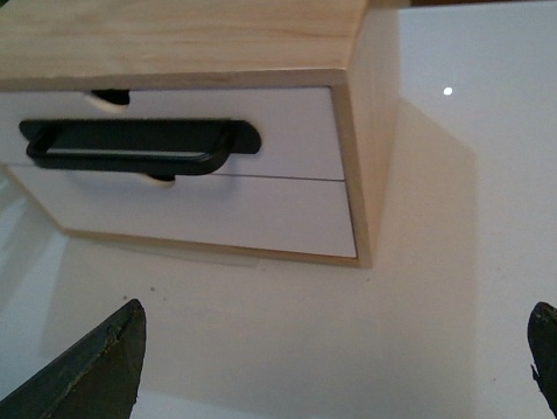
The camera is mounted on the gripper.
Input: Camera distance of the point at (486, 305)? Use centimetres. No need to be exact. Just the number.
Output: 38
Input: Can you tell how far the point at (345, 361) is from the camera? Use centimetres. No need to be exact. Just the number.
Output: 38
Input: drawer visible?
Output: yes
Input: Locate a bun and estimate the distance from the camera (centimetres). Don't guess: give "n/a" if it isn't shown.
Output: n/a
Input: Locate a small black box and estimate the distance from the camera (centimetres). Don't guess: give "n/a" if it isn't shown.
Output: n/a
